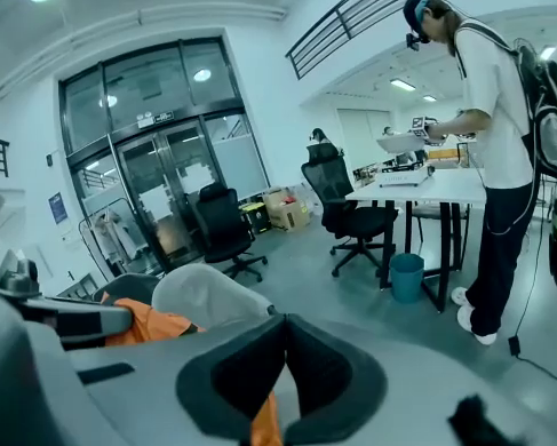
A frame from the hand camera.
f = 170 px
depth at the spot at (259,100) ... 3.1 meters
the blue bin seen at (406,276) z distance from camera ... 0.8 meters
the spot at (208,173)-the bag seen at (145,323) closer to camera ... the bag seen at (145,323)
